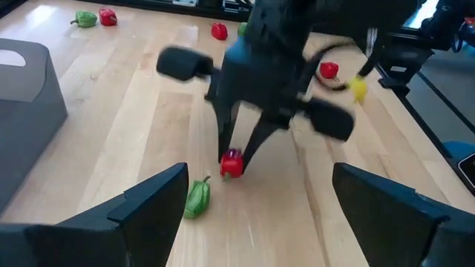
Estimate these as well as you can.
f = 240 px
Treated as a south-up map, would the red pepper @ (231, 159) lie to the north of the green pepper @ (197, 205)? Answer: No
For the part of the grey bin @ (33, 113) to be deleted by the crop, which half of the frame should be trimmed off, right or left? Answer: Left
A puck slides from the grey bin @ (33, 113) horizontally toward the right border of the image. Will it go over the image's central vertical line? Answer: Yes
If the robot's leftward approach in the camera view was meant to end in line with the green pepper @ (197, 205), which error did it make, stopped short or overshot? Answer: Stopped short
